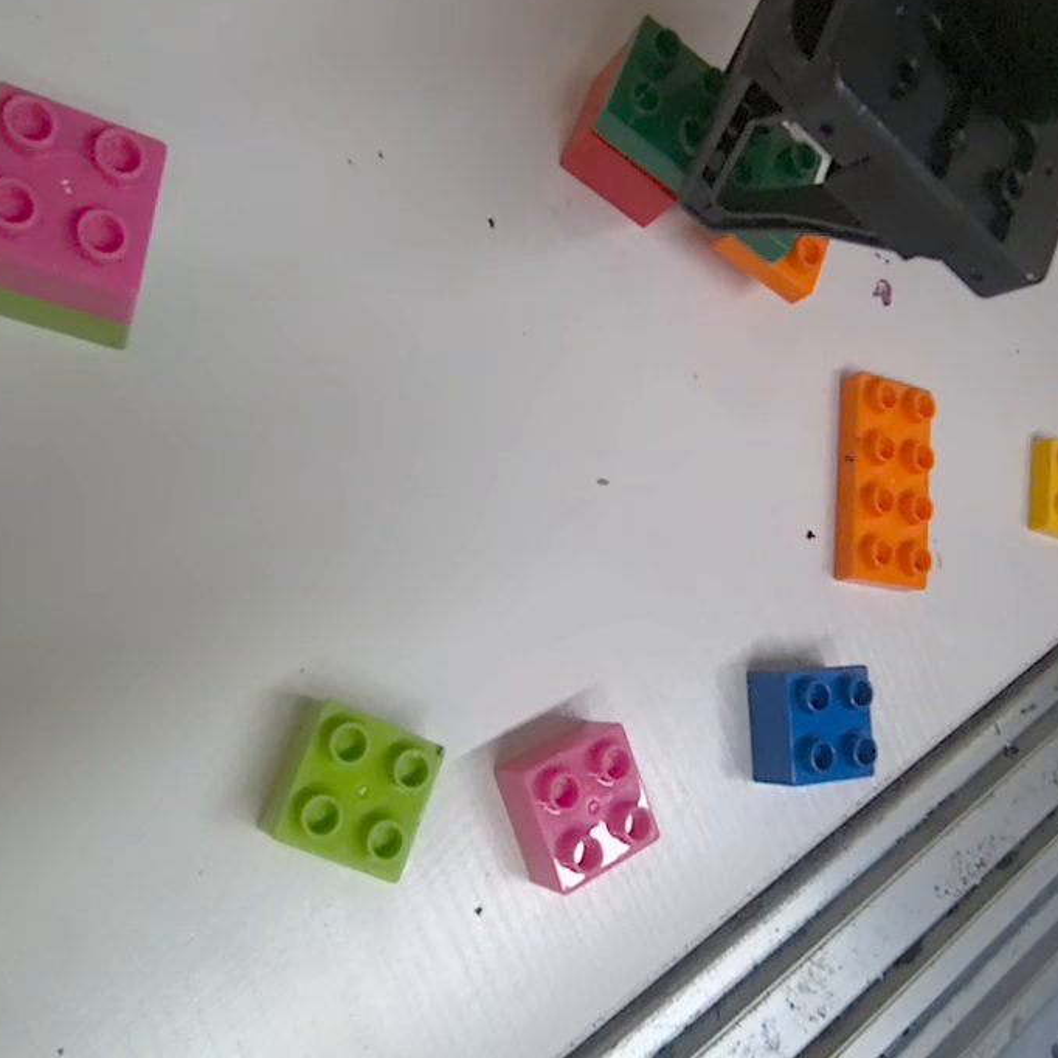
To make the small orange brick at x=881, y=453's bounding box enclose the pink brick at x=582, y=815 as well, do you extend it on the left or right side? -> Left.
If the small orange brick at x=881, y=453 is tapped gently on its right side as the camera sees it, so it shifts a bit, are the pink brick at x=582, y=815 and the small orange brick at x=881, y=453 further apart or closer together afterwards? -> Closer together.
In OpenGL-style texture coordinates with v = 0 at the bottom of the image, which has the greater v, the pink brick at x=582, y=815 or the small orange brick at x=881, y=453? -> The small orange brick.
